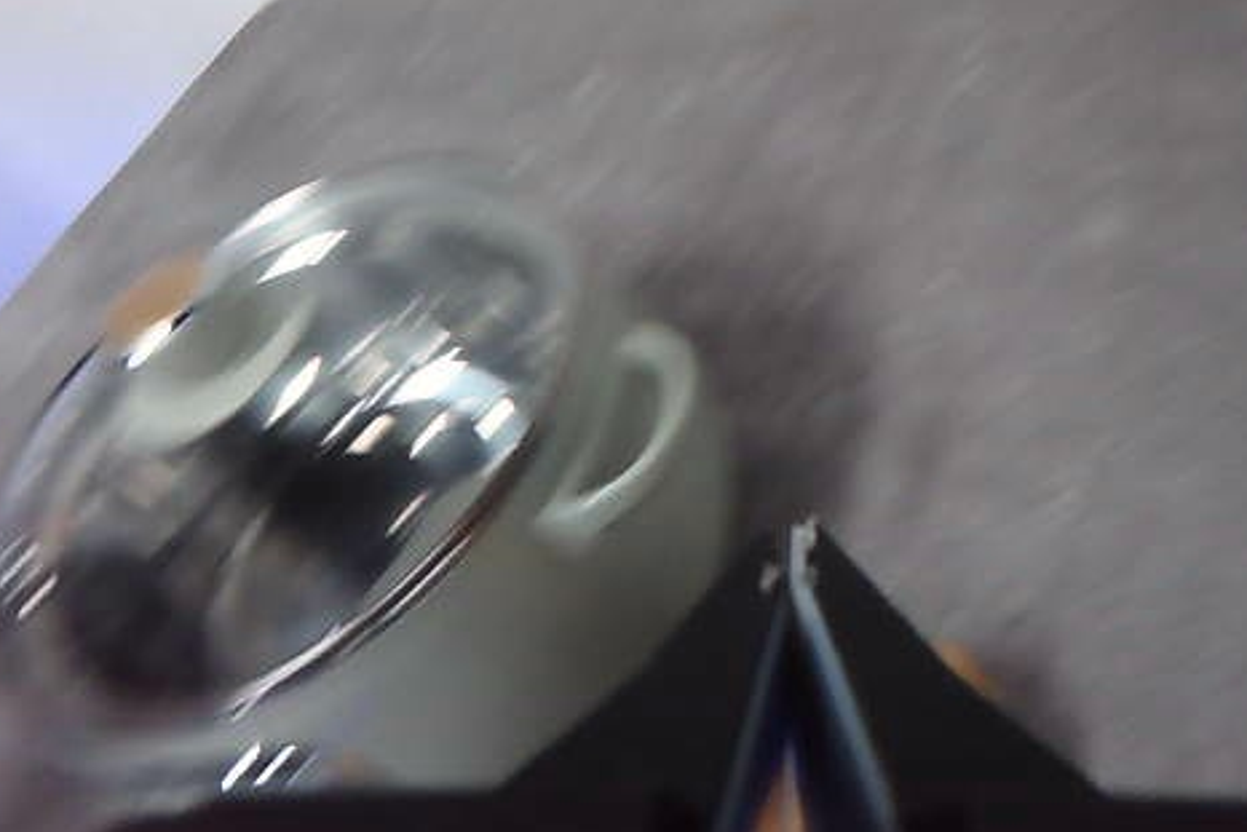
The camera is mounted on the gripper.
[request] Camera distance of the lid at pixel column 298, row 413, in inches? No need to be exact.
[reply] approx. 20 inches
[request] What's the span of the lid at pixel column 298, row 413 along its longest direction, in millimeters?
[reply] approx. 219 millimeters
